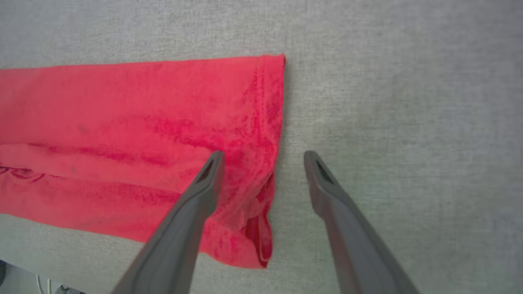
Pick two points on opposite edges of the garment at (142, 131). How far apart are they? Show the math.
True span ~ 13.9 cm
Endpoints: (142, 63), (142, 241)
Apparent span = 241 - 63 = 178 px
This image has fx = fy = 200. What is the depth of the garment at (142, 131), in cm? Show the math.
Depth = focal length * true span / apparent span = 200 * 13.9 / 178 = 15.6 cm
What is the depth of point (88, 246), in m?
0.18
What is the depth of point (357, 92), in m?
0.13
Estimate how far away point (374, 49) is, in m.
0.13
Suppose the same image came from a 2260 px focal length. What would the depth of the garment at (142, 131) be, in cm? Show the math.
Depth = focal length * true span / apparent span = 2260 * 13.9 / 178 = 176.5 cm
